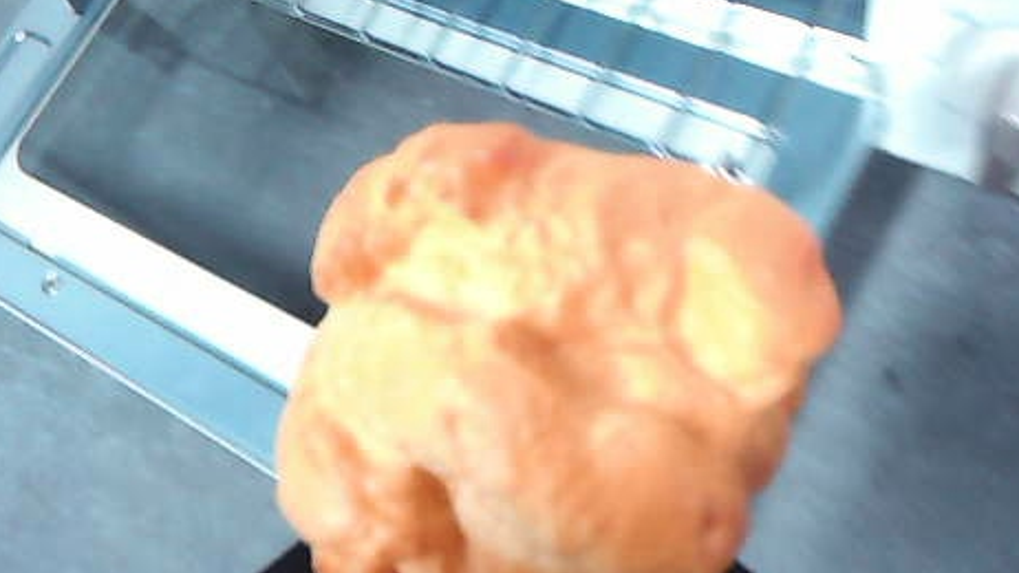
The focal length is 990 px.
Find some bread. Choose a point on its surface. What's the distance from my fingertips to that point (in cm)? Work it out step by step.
Where the fingertips would meet: pixel (506, 544), depth ≈ 12.3 cm
Bread: pixel (548, 395), depth ≈ 8.4 cm
Ahead = object depth - fingertip depth = 8.4 - 12.3 = -3.9 cm
Right of the fingertips ≈ 0.3 cm
Down from the fingertips ≈ -2.2 cm
Total distance = √(ahead² + right² + down²) = √((-3.9)² + 0.3² + (-2.2)²) = 4.5 cm
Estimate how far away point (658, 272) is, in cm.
9.0
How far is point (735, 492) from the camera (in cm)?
8.7
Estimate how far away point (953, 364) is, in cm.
28.1
